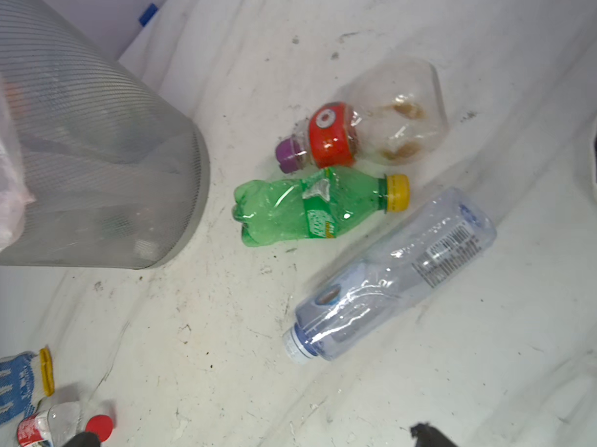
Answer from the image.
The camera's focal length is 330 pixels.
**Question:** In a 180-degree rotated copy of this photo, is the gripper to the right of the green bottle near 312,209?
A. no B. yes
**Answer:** B

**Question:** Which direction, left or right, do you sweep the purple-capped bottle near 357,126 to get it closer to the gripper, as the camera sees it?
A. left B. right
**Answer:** A

